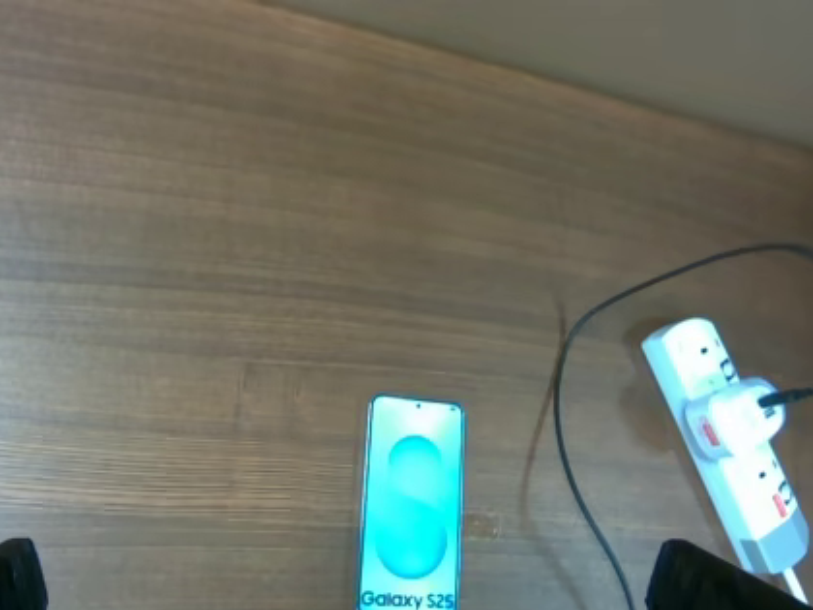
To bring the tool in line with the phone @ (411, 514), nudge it right.
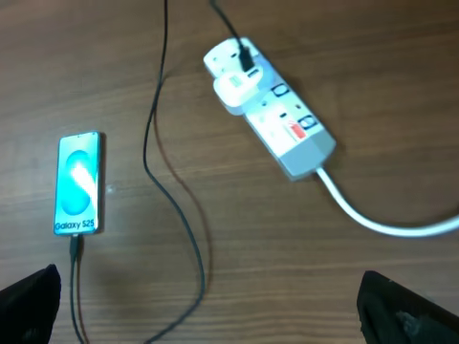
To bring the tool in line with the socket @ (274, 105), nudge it right.
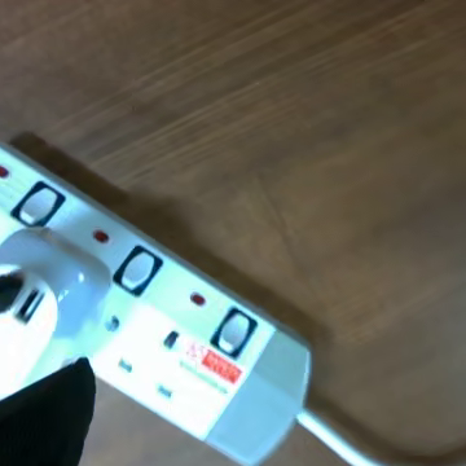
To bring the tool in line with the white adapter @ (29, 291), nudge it left.
